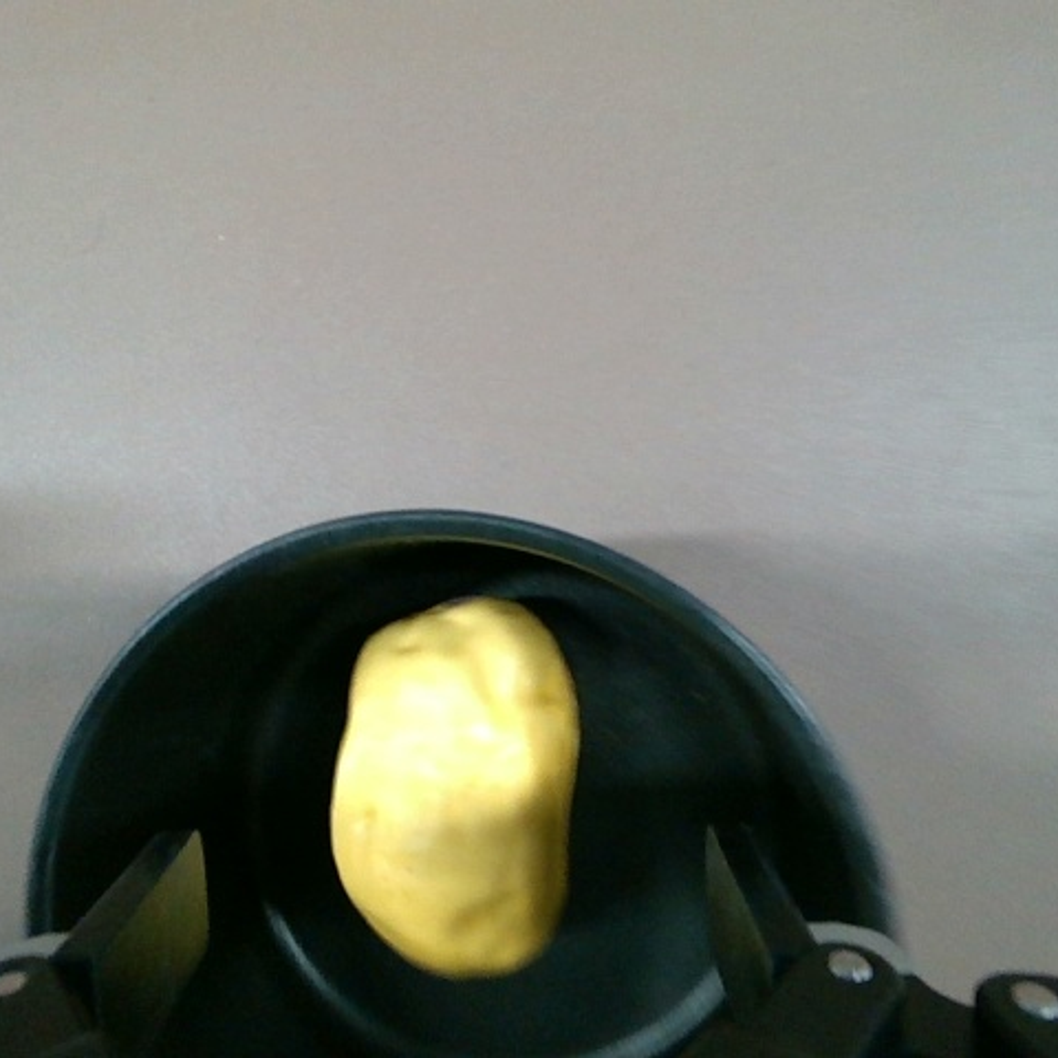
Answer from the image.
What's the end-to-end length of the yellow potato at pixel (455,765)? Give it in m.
That's around 0.079m.
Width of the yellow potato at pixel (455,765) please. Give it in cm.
It measures about 5.1cm.
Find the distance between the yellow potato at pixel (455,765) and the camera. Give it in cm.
The depth is 17.6cm.
